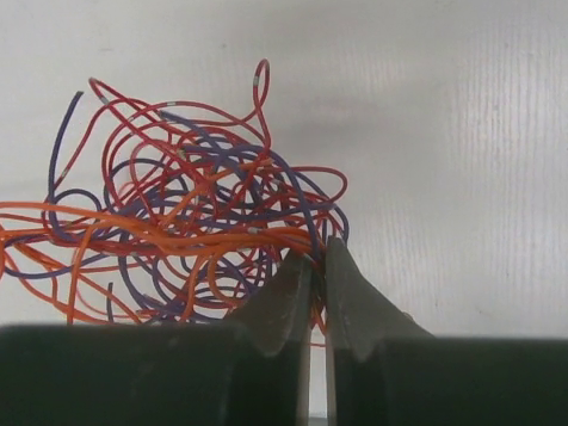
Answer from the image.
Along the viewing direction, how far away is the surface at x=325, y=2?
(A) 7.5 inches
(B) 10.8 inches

B

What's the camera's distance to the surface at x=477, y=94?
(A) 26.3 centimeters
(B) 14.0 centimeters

A

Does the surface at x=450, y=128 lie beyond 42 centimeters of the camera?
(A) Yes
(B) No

B

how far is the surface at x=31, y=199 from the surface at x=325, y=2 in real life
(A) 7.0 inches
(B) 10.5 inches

B

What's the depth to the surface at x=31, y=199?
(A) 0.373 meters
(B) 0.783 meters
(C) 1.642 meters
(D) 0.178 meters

A

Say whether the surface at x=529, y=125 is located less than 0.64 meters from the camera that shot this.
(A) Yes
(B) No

A

